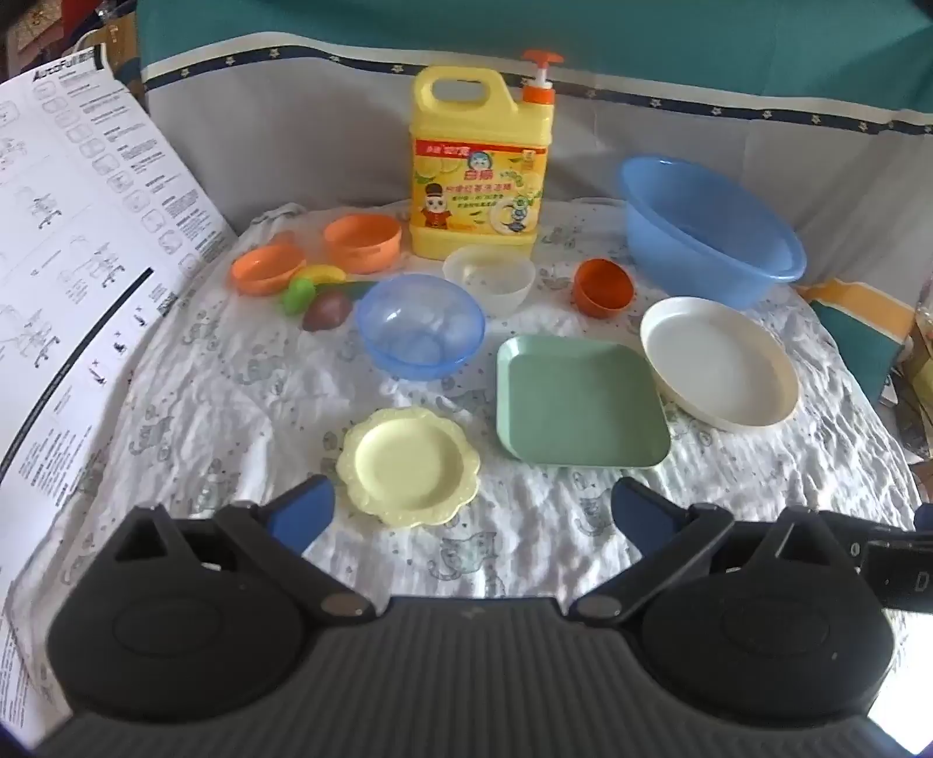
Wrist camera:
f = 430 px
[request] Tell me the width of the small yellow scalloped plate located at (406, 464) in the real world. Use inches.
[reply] 4.0 inches
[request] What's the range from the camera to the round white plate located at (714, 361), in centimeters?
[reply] 41.0 centimeters
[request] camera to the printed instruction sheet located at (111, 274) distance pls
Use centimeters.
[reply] 38.0 centimeters
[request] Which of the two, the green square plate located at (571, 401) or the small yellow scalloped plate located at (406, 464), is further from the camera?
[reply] the green square plate
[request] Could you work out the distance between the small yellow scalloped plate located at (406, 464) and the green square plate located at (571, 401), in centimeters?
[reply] 15.0 centimeters
